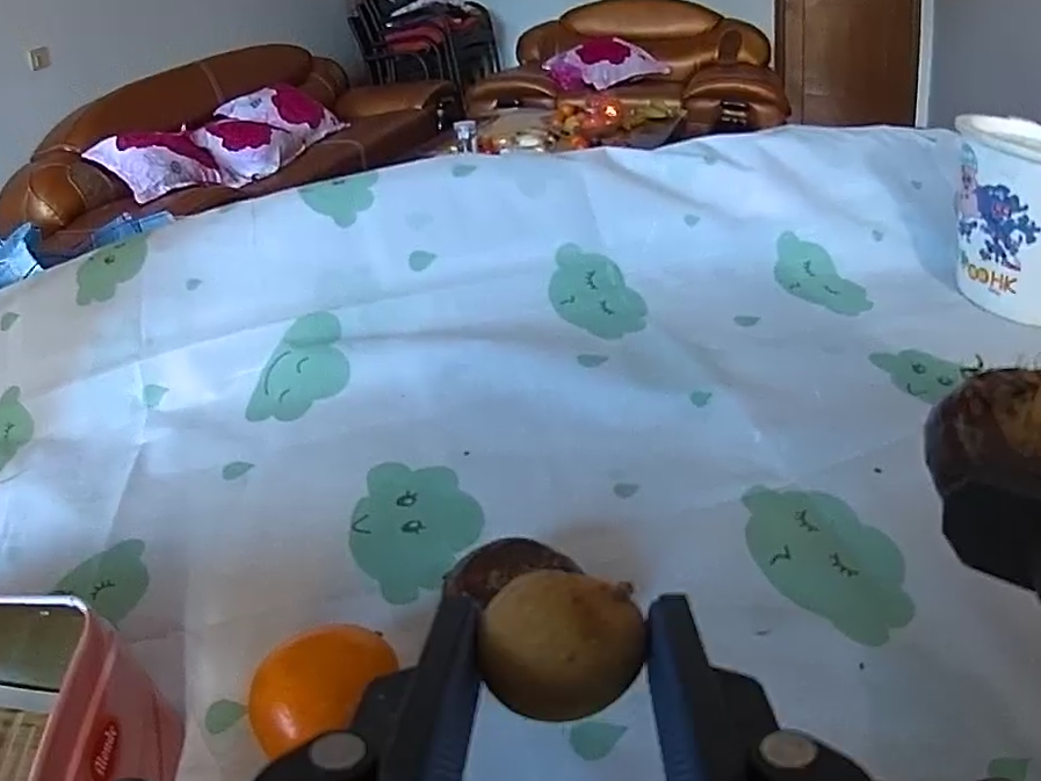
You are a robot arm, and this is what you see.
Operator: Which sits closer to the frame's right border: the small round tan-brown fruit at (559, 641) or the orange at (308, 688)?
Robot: The small round tan-brown fruit.
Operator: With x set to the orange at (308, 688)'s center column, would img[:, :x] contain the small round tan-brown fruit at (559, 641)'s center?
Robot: No.
